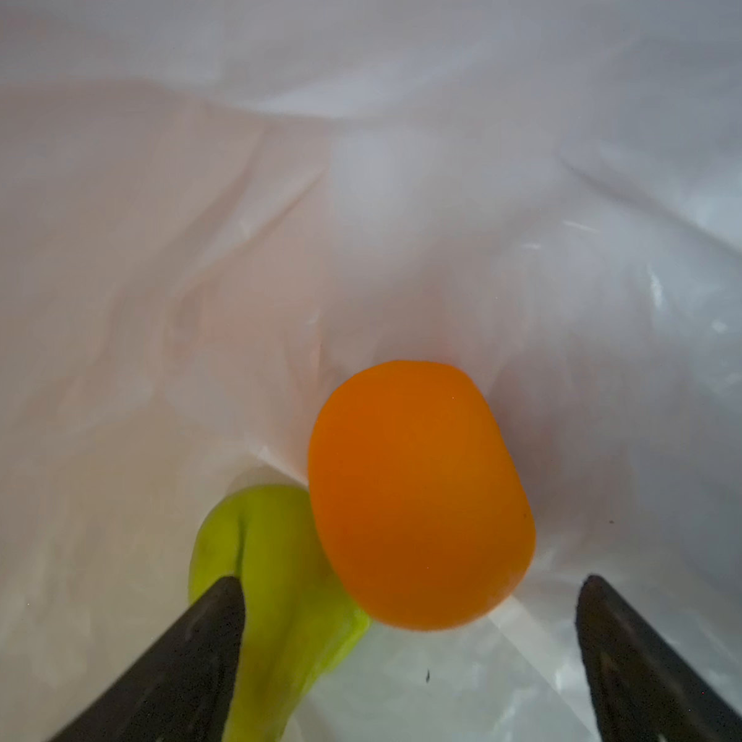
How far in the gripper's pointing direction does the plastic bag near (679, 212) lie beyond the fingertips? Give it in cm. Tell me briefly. 8.7 cm.
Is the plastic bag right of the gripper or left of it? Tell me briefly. Confirmed: right.
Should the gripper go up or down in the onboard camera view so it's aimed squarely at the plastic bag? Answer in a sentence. I'd say up.
